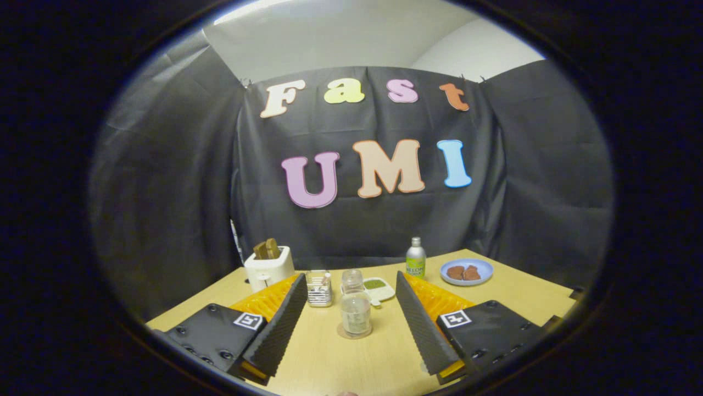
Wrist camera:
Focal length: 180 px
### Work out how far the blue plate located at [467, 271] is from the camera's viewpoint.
about 48.7 centimetres

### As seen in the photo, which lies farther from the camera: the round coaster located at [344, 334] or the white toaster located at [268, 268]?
the white toaster

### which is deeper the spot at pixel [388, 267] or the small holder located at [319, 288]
the spot at pixel [388, 267]

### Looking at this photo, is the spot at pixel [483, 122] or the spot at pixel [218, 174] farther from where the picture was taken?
the spot at pixel [483, 122]

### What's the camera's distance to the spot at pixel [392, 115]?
about 85.5 centimetres

